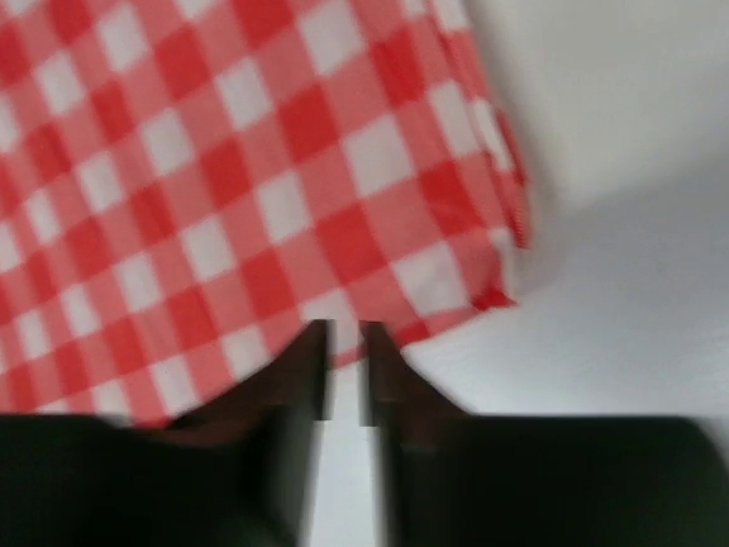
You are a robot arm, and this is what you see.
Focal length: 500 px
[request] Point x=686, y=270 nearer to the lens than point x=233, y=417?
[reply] No.
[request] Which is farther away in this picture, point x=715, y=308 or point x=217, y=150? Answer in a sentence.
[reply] The more distant is point x=217, y=150.
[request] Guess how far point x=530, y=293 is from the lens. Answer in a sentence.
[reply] It's about 22.7 centimeters away.
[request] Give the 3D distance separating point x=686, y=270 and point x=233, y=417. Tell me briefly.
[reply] Looks like 20.0 centimeters.
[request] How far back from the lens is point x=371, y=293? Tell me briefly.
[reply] Depth: 24.4 centimeters.
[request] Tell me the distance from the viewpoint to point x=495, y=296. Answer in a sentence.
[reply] It's about 21.5 centimeters away.
